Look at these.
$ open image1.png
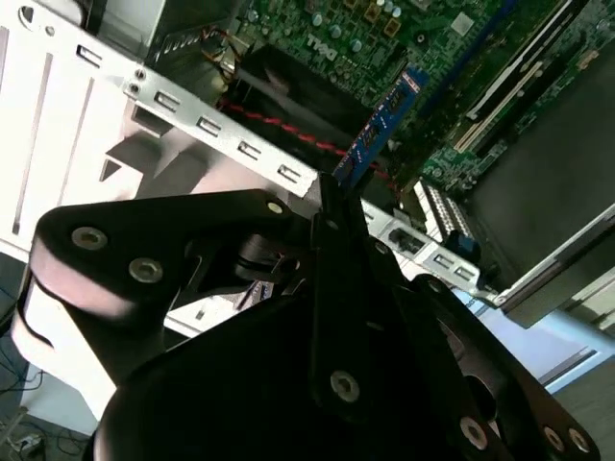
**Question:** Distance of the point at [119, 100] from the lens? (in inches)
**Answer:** 13.8 inches

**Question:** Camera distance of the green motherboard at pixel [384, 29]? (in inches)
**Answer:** 11.2 inches

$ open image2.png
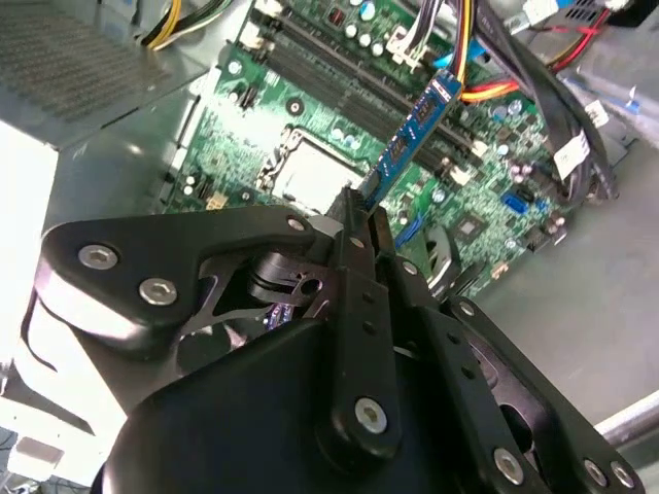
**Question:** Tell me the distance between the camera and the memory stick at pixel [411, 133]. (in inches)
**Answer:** 6.1 inches

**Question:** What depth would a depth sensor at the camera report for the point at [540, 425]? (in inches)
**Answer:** 3.7 inches

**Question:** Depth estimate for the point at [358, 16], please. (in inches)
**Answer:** 8.9 inches

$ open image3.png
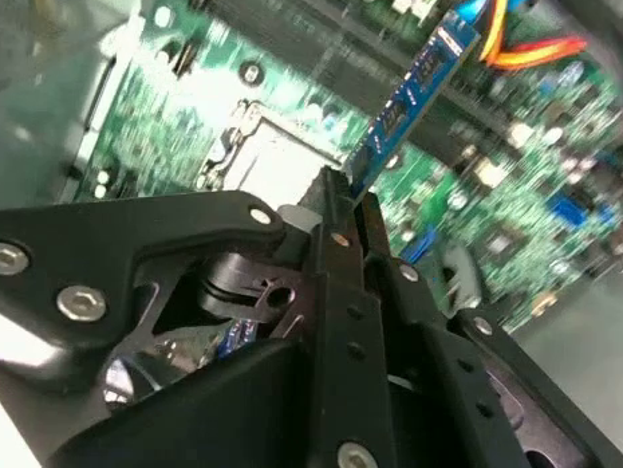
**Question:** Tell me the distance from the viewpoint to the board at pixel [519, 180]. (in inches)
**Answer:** 9.9 inches

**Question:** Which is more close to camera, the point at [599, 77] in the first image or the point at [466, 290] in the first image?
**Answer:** the point at [466, 290] in the first image

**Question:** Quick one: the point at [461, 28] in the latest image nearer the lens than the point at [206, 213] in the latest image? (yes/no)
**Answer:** no

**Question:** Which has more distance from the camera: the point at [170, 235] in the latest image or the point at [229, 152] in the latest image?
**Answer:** the point at [229, 152] in the latest image

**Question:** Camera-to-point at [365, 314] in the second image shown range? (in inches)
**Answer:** 3.5 inches

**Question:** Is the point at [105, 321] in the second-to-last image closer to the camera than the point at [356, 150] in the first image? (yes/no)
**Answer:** yes

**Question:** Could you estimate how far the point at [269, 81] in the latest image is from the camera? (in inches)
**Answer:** 9.3 inches

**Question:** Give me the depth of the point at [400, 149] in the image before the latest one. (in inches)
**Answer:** 6.2 inches

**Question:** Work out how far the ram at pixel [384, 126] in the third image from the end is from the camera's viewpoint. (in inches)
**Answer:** 5.9 inches

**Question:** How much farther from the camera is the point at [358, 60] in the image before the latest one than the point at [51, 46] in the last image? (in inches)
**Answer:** 1.9 inches

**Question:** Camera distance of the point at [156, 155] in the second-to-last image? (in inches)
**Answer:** 10.1 inches

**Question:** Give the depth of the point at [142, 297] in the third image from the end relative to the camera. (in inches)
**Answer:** 2.8 inches

